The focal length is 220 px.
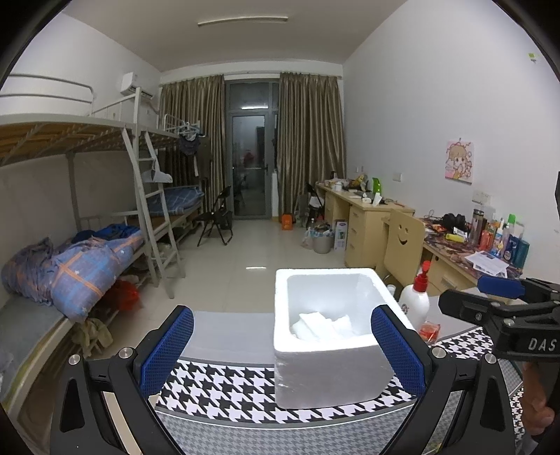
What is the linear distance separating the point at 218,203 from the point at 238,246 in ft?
3.653

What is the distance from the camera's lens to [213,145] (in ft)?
10.685

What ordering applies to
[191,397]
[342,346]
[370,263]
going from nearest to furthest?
1. [342,346]
2. [191,397]
3. [370,263]

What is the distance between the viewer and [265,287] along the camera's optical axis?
1.923 meters

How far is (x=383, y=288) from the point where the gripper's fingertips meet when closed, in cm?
23.8

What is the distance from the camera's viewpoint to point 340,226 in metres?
2.546

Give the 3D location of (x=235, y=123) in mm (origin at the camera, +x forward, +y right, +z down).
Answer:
(3340, -816, -2125)

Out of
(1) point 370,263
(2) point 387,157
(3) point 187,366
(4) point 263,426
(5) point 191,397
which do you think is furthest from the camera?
(2) point 387,157

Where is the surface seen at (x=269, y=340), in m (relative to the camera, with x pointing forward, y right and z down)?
(0.412, -0.026, 0.198)

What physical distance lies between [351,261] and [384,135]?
1.561m

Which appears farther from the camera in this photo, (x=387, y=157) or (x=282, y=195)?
(x=282, y=195)

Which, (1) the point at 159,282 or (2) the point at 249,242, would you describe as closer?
(1) the point at 159,282

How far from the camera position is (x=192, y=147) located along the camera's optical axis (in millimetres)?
2419

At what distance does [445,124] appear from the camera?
114.1 centimetres

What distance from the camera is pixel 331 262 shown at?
237.5 cm

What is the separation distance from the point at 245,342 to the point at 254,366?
2.55 inches

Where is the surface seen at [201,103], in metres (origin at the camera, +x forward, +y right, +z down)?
(2.946, -1.382, -2.418)

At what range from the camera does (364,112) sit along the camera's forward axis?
8.221 ft

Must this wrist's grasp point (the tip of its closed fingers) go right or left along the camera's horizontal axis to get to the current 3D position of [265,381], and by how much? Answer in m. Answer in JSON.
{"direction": "left", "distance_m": 0.027}

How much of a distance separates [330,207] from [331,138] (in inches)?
59.46

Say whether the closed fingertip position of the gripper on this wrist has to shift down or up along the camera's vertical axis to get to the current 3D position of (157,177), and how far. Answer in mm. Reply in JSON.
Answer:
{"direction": "up", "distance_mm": 610}

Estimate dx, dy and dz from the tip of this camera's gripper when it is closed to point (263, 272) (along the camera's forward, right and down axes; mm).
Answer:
(2048, -187, 258)

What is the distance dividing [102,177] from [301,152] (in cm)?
307.5

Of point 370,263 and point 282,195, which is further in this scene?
point 282,195

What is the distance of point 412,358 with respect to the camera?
0.065 metres

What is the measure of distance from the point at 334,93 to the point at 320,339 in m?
4.033

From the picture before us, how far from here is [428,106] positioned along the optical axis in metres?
1.268
